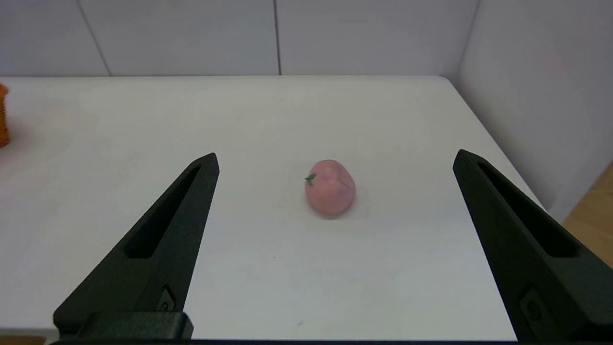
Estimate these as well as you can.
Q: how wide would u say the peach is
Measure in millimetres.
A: 75 mm
